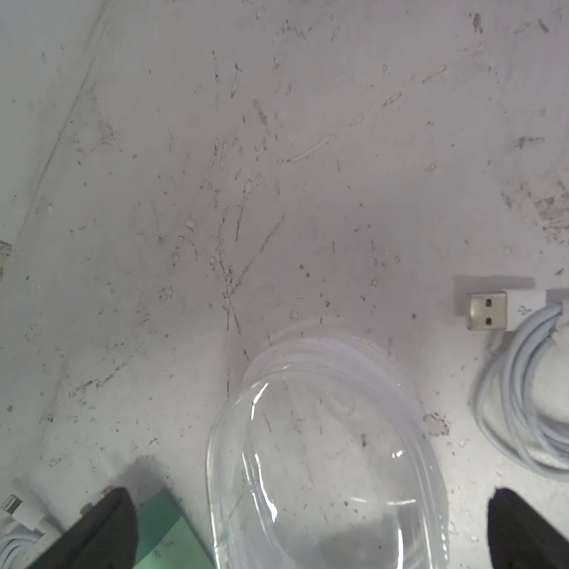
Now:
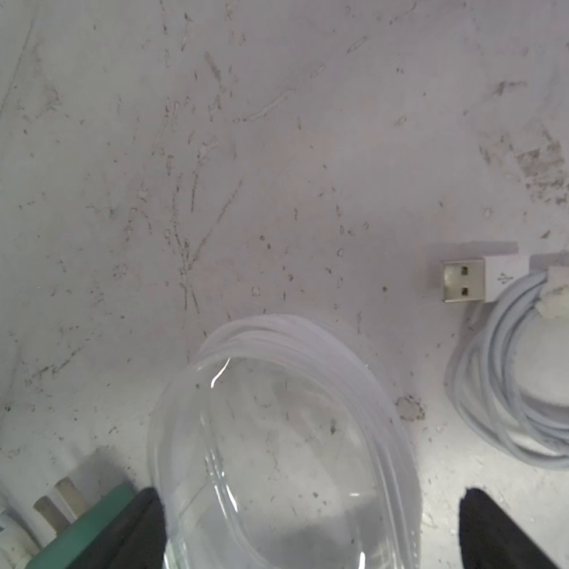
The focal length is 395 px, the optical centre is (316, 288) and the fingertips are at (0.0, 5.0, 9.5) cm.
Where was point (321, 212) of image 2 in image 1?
[357, 246]
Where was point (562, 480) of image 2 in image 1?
out of view
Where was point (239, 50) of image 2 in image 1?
[285, 99]
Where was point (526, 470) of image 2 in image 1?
[541, 482]
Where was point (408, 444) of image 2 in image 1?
[433, 457]
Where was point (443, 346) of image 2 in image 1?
[466, 369]
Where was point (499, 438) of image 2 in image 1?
[518, 453]
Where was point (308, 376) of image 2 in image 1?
[343, 393]
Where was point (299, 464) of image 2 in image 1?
[331, 474]
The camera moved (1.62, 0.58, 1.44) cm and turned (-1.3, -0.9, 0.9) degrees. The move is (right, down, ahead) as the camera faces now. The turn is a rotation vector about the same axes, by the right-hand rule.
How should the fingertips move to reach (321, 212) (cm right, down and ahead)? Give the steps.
In image 1: (357, 246)
Lens distortion: small
With the camera's turn undone = (357, 246) rotated by (1.3, 0.9, -0.9) degrees = (363, 236)
Parallax in x = 363 - 321 = 42 px
Pixels from centre = 363 - 316 = 47 px
Depth = (focal length · move right - pixels from centre · move ahead) / parallax = (395 · 1.62 - 47 · 1.44) / 42 = (639.9 - 67.68) / 42 = 572.22 / 42 = 13.6 cm
Right of the camera = (x - centre x) · depth / focal length = (321 - 316) · 13.6 / 395 = 0.2 cm
Down from the camera = (y - centre y) · depth / focal length = (212 - 288) · 13.6 / 395 = -2.6 cm
Offset = (right, down, depth) - fingertips = (0.2, -2.6, 13.6) - (0.0, 5.0, 9.5) = (0.2, -7.6, 4.1) cm
Between the fingers? no
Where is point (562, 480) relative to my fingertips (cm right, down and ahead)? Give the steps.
In image 1: out of view, so can't triangulate
Estimated depth ≈ 12.8 cm
Right of the camera ≈ 8.0 cm
Down from the camera ≈ 5.8 cm
Offset = (right, down, depth) - fingertips = (8.0, 5.8, 12.8) - (0.0, 5.0, 9.5) = (8.0, 0.8, 3.3) cm
Between the fingers? no
